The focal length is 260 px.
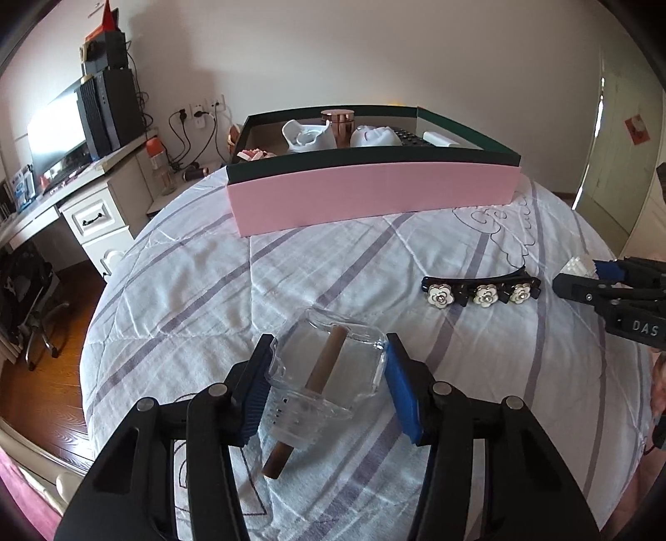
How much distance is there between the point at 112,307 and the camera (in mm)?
139

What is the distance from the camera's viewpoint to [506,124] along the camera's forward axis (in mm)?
1225

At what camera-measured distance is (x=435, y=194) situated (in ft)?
0.654

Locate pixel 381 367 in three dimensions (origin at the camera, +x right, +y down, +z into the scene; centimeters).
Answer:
(2.4, 4.1, 10.7)

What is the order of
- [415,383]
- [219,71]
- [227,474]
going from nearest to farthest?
[227,474] < [415,383] < [219,71]

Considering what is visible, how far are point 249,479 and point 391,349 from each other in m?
0.081

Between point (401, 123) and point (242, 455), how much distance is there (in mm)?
454

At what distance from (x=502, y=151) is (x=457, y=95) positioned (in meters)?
1.388

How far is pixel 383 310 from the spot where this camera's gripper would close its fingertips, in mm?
34

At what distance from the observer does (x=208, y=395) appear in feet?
0.223

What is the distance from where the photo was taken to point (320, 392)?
99mm

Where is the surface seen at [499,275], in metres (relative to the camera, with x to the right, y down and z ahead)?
(0.121, 0.001, 0.150)

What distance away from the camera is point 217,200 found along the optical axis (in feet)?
0.772

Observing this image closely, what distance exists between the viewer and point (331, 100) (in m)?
1.046

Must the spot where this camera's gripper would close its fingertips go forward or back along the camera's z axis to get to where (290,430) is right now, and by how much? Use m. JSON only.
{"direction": "back", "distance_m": 0.042}

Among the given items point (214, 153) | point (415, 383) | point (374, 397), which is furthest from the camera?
point (214, 153)

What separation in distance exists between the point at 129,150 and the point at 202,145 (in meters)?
0.420

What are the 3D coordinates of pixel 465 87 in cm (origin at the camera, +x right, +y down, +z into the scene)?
(82.0, -110.6, 104.6)

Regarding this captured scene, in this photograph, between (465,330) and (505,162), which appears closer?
(465,330)

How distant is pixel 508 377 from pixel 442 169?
0.163 meters

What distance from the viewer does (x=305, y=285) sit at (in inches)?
5.93

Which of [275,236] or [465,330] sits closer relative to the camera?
[465,330]

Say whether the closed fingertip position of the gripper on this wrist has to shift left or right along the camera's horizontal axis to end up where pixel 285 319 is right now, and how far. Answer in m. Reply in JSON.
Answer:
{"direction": "left", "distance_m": 0.022}

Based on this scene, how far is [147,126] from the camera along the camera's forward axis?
0.881 m

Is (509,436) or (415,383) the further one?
(415,383)

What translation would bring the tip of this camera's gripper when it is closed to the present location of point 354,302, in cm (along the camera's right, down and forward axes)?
(1.5, -1.9, 1.0)

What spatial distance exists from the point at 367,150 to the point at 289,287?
11.0cm
